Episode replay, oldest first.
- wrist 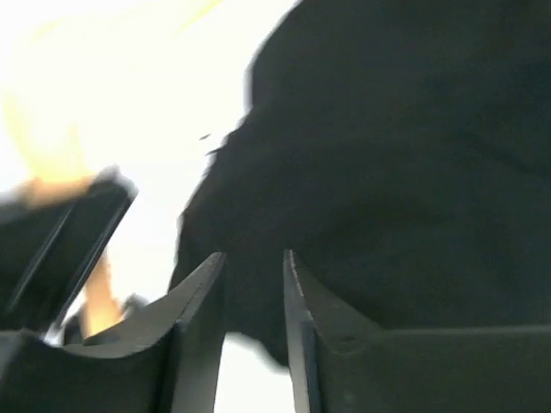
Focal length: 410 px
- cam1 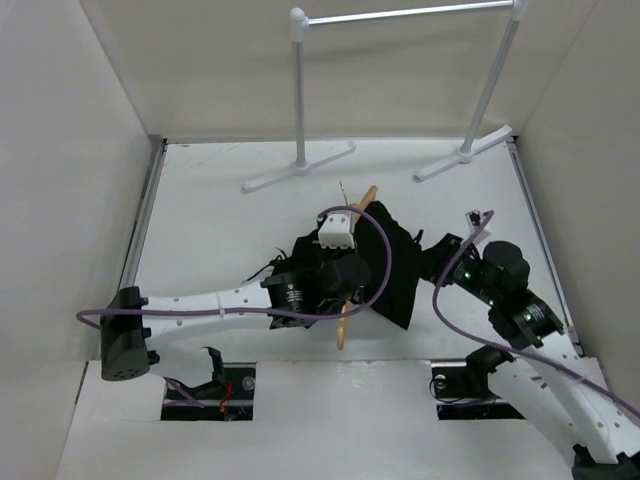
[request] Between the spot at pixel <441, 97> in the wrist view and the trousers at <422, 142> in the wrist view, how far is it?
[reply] 4 centimeters
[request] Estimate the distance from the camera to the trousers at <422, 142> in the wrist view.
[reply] 29 centimeters
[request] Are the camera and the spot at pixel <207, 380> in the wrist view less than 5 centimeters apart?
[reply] No
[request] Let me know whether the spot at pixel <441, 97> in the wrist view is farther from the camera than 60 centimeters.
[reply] No
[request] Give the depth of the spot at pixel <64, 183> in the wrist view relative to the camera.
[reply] 20 centimeters
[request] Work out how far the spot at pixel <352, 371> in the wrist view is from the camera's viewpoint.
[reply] 4 centimeters
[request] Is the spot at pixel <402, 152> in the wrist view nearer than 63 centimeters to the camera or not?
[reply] Yes
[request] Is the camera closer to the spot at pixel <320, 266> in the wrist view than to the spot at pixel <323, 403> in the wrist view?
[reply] No
